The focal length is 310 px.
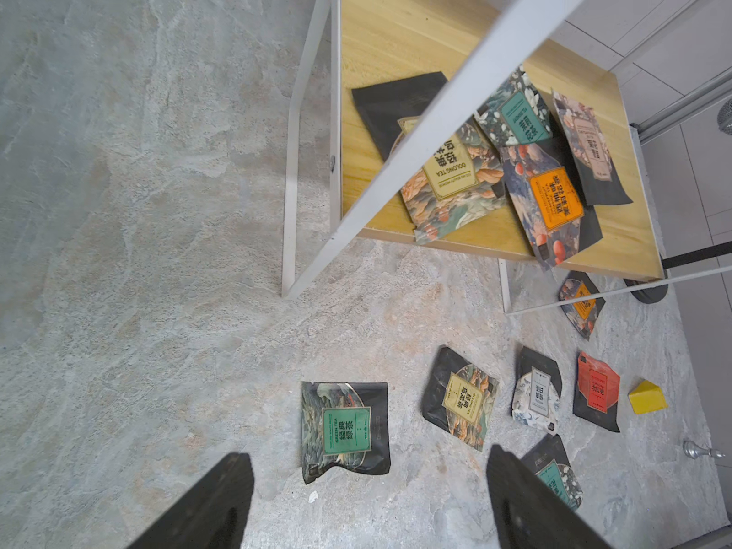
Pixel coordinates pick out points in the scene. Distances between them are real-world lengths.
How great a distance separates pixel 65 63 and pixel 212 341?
0.821 ft

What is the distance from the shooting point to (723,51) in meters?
0.520

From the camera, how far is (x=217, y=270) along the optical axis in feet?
0.896

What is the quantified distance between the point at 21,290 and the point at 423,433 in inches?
13.58

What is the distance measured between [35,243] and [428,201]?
0.285 m

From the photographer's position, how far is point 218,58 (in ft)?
1.066

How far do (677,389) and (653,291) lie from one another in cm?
15.5

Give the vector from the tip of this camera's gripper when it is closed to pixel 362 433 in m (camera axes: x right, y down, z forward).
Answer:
(-0.005, 0.085, 0.187)

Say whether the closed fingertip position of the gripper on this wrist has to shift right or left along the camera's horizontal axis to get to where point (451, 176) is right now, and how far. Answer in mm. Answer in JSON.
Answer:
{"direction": "right", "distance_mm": 47}

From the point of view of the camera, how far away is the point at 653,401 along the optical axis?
42.6 centimetres

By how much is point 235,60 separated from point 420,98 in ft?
0.814

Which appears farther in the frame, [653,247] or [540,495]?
[653,247]

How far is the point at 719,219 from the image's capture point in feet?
1.837

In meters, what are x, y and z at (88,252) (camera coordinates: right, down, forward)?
(-0.214, -0.016, 0.242)

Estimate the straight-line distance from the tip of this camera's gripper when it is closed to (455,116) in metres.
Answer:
0.096

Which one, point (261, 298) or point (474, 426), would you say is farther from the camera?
point (474, 426)

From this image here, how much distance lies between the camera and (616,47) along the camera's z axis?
1.735 ft

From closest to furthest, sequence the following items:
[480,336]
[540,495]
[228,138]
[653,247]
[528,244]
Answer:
[540,495]
[528,244]
[653,247]
[228,138]
[480,336]

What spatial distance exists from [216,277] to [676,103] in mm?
886

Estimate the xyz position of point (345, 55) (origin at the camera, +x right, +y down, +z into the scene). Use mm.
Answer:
(-11, -114, 176)

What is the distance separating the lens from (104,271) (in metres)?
0.243

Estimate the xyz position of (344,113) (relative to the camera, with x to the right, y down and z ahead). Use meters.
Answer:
(-0.011, -0.080, 0.166)

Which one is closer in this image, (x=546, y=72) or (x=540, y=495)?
(x=540, y=495)

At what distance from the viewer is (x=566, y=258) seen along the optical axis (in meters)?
0.202

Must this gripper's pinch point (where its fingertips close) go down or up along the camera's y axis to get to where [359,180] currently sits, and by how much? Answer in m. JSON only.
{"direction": "up", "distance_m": 0.099}

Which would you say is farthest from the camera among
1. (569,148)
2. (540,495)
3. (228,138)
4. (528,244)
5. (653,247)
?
(228,138)

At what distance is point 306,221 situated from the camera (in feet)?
1.037
